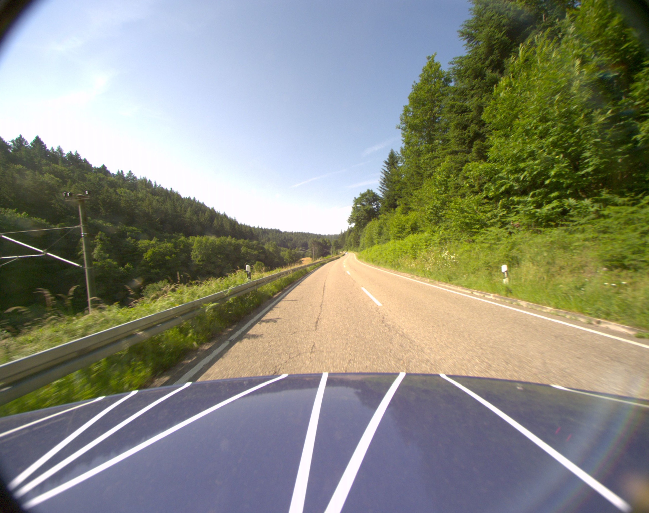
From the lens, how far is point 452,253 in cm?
1382

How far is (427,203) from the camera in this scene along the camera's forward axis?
852 inches

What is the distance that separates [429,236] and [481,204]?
5661 millimetres

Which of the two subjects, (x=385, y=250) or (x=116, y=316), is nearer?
(x=116, y=316)

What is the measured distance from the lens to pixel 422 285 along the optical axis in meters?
11.7

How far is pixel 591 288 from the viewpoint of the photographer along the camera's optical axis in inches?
207

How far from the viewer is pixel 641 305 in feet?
14.1

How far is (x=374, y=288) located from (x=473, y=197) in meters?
8.72

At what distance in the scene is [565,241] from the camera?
25.7 ft

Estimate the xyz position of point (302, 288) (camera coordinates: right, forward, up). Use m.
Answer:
(-1.19, 11.73, -1.53)

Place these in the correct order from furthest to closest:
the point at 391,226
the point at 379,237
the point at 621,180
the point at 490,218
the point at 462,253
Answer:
the point at 379,237
the point at 391,226
the point at 462,253
the point at 490,218
the point at 621,180

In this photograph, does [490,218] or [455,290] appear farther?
[490,218]

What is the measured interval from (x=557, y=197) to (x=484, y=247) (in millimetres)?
3078

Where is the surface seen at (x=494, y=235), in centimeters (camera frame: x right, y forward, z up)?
(767, 1037, 106)

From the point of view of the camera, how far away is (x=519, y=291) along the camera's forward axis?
7.01 meters

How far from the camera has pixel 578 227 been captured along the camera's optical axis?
27.0ft

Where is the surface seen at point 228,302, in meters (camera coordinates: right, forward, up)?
(-2.47, 5.81, -1.12)

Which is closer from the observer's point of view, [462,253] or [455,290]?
[455,290]

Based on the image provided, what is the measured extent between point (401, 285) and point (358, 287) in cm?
225

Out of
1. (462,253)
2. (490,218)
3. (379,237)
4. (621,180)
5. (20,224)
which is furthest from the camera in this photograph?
(20,224)

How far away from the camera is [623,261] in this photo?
5.66 meters

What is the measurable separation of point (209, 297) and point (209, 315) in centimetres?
206

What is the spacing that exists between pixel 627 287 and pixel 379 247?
30859mm
